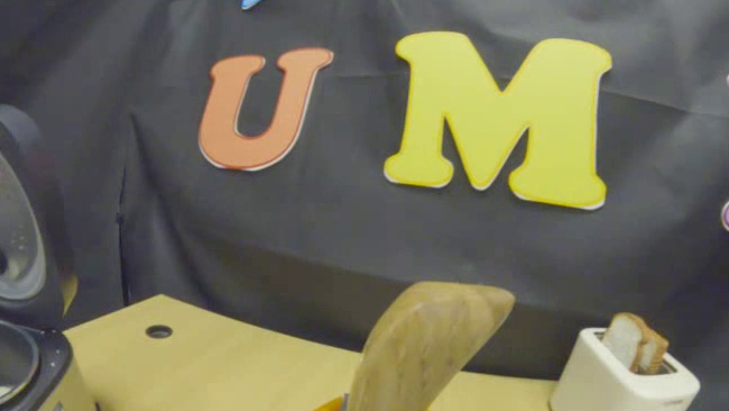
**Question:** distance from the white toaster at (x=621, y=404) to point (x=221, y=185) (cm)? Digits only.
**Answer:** 81.1

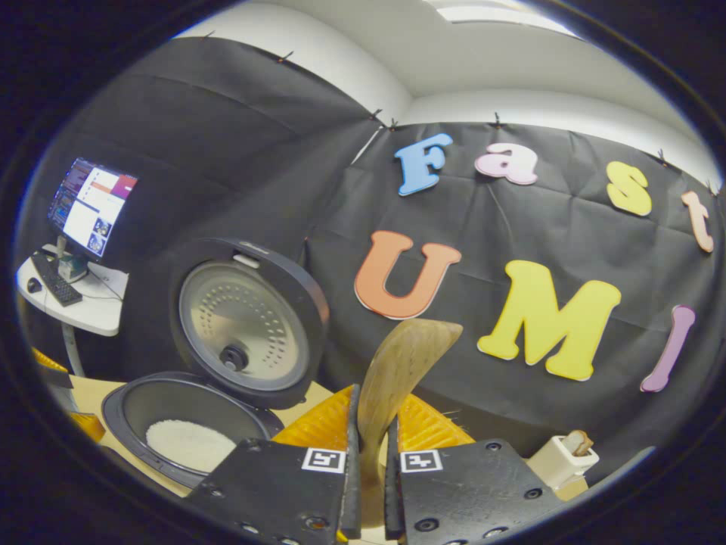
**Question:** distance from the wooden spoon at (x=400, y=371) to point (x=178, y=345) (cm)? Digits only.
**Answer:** 34.8

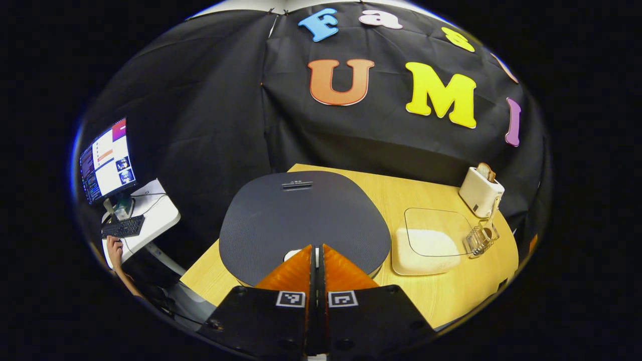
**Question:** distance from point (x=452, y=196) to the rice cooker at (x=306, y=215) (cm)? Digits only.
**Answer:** 71.1

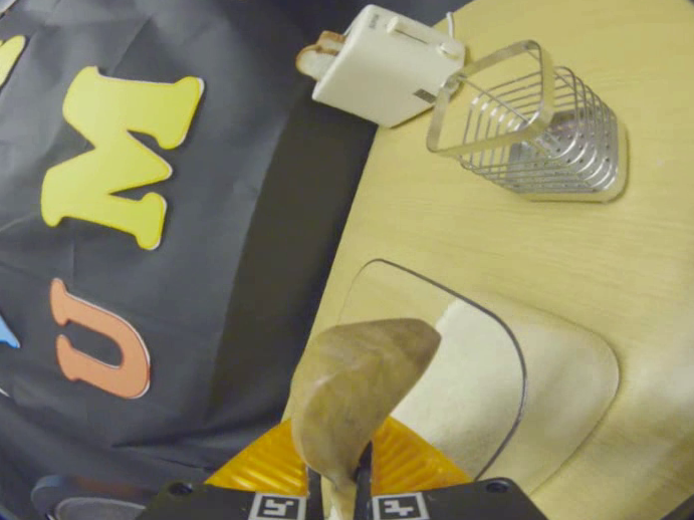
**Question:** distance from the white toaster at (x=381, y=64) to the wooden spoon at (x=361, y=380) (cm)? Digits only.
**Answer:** 40.7

